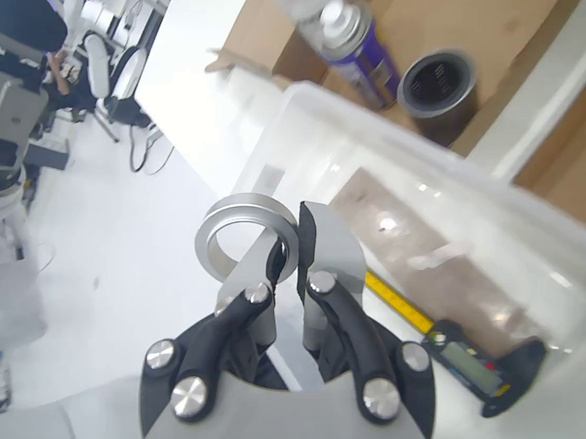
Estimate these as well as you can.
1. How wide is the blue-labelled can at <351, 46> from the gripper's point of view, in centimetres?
4.1
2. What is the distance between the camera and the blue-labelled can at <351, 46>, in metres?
0.191
